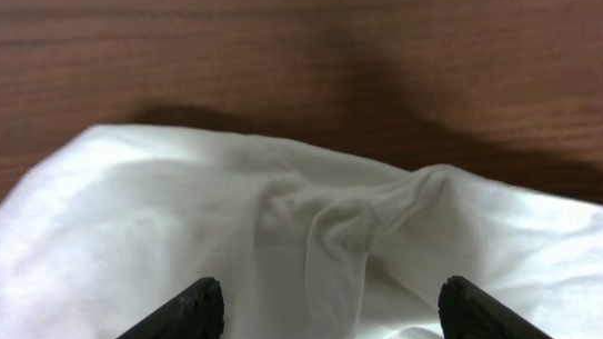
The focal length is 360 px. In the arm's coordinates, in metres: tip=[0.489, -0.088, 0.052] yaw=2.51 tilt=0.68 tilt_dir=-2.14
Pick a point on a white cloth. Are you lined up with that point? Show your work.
White cloth: at (331, 235)
Going straight down, the gripper lands at: (334, 282)
Offset right in the picture ≈ -0.002 m
Offset up in the picture ≈ 0.017 m
Picture right, in the arm's axes = (cos(yaw), sin(yaw)) = (cos(2.51), sin(2.51)) = (-0.807, 0.590)
Picture up, in the arm's axes = (-sin(yaw), cos(yaw)) = (-0.590, -0.807)
Move = offset right × picture right + offset up × picture up = -0.002 × (-0.807, 0.590) + 0.017 × (-0.590, -0.807) = (-0.008, -0.015) m
Goal = tip + move = (0.489, -0.088) + (-0.008, -0.015) = (0.481, -0.103) m
Length of the move = √((-0.008)² + (-0.015)²) = 0.017 m
Lined up (within 0.02 m)? 0.017 < 0.02, so yes
